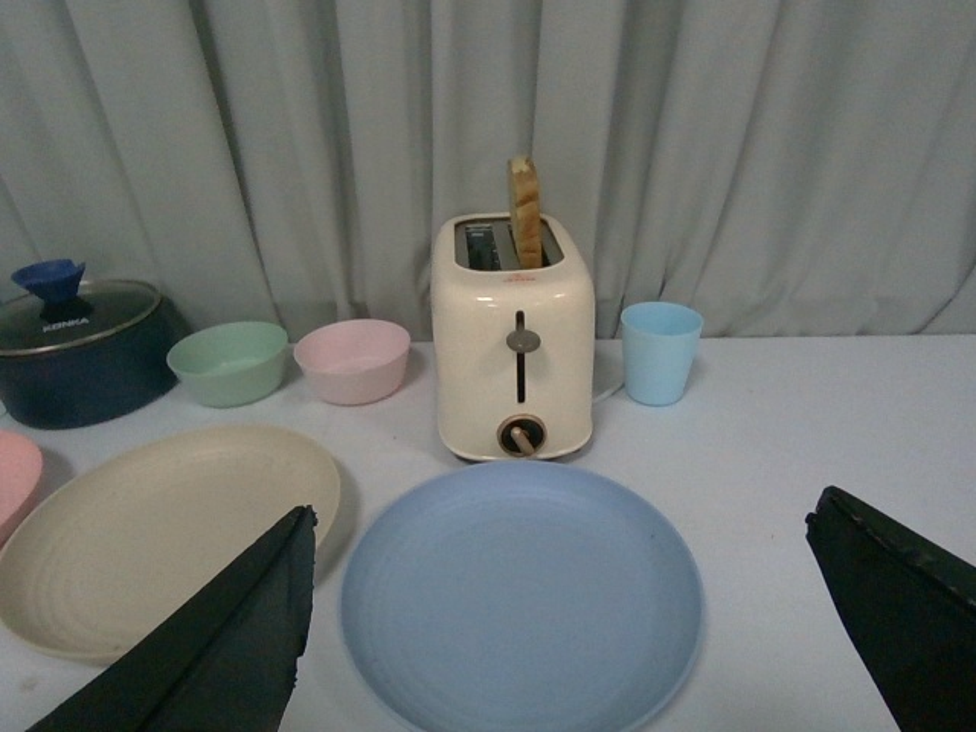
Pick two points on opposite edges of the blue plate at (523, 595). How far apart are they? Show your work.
Real size: about 22.3 cm
Opposite edges: (342, 597), (702, 597)
Size in the image = 702 - 342 = 360 px
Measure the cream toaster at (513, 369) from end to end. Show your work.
Real size: about 18.7 cm
Opposite edges: (513, 241), (513, 456)
Size in the image = 456 - 241 = 215 px
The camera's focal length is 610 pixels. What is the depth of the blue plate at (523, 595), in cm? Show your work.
Depth = focal length * real size / size in the image = 610 * 22.3 / 360 = 37.8 cm
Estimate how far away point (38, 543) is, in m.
0.429
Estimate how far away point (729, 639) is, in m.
0.372
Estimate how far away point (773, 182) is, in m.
0.606
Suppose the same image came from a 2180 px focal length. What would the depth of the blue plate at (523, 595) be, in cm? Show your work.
Depth = focal length * real size / size in the image = 2180 * 22.3 / 360 = 135.0 cm
